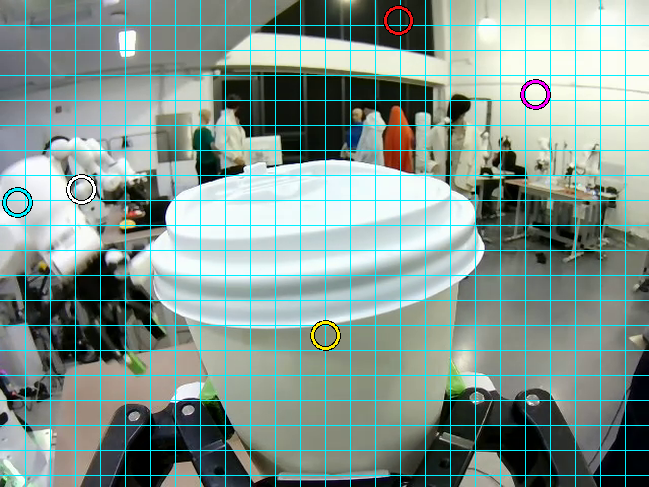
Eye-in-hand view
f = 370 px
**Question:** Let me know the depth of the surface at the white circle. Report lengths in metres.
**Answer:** 2.29

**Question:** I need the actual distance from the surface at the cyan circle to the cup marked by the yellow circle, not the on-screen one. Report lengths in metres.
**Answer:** 0.51

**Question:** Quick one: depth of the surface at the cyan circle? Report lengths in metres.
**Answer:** 0.37

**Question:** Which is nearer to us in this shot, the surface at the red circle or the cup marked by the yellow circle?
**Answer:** cup marked by the yellow circle

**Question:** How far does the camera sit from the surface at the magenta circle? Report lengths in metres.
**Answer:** 5.50

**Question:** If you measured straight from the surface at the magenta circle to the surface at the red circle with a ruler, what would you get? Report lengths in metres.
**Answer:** 3.27

